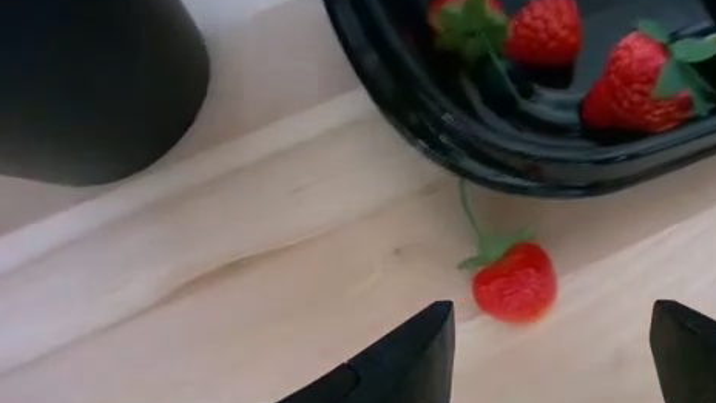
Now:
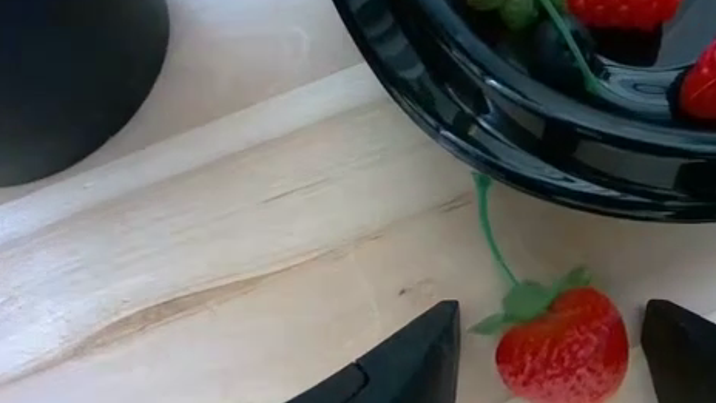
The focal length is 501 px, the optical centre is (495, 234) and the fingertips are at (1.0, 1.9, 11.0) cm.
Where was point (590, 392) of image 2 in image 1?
[535, 306]
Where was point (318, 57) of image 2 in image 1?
[326, 84]
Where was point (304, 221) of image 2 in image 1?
[321, 205]
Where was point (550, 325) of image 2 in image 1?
[506, 264]
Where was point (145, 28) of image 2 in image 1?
[193, 71]
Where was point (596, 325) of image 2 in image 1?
[535, 264]
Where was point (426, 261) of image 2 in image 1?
[412, 230]
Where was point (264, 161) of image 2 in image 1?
[288, 163]
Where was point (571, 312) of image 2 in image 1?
[519, 256]
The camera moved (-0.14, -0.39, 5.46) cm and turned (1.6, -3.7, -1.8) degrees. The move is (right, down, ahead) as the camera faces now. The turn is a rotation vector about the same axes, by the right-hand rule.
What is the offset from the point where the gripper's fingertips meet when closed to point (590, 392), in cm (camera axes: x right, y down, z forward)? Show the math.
In image 1: (535, 306)
Lens distortion: small
With the camera's turn undone = (535, 306) rotated by (-1.6, 3.7, 1.8) degrees = (565, 323)
Shift in y = 323 − 392 = -69 px
Pixels from centre = 323 − 234 = 89 px
Depth = (focal length × move down − pixels from centre × move ahead) ÷ shift = (501 × (-0.39) − 89 × 5.46) ÷ (-69) = (-195.39 − 485.94) ÷ (-69) = -681.33 ÷ (-69) = 9.9 cm
Right of the camera = (x − centre x) × depth ÷ focal length = (590 − 495) × 9.9 ÷ 501 = 1.9 cm
Down from the camera = (y − centre y) × depth ÷ focal length = (392 − 234) × 9.9 ÷ 501 = 3.1 cm
From the fingertips = (right, down, depth) − fingertips = (1.9, 3.1, 9.9) − (1.0, 1.9, 11.0) = (0.9, 1.2, -1.1) cm
If I closed now, would that point be between the fingertips? yes
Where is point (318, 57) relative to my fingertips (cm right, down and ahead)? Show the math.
In image 1: (326, 84)
Lens distortion: small
With the camera's turn undone = (326, 84) rotated by (-1.6, 3.7, 1.8) degrees = (367, 97)
Shift in x = 367 − 318 = 49 px
Pixels from centre = 367 − 495 = -128 px
Depth = (focal length × move right − pixels from centre × move ahead) ÷ shift = (501 × (-0.14) − (-128) × 5.46) ÷ 49 = (-70.14 − (-698.88)) ÷ 49 = 628.74 ÷ 49 = 12.8 cm
Right of the camera = (x − centre x) × depth ÷ focal length = (318 − 495) × 12.8 ÷ 501 = -4.5 cm
Down from the camera = (y − centre y) × depth ÷ focal length = (57 − 234) × 12.8 ÷ 501 = -4.5 cm
From the fingertips = (right, down, depth) − fingertips = (-4.5, -4.5, 12.8) − (1.0, 1.9, 11.0) = (-5.5, -6.4, 1.8) cm
If I closed now, would that point be between the fingertips? no
